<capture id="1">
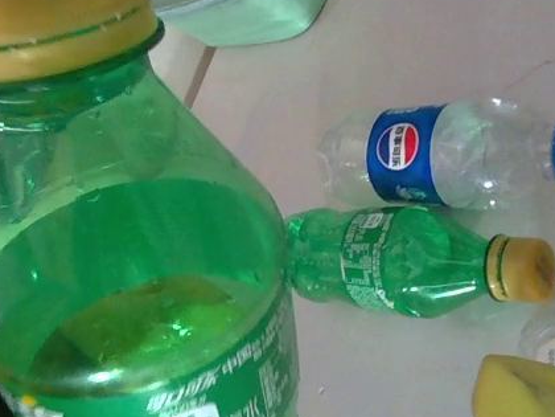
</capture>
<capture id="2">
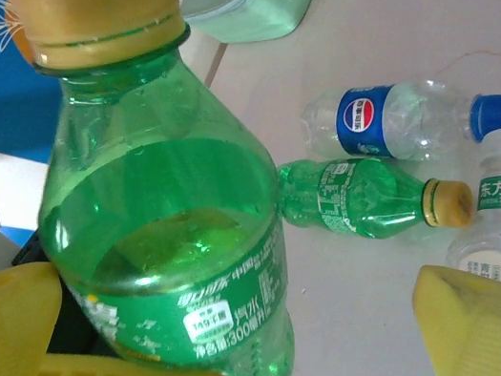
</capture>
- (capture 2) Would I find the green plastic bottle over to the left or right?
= right
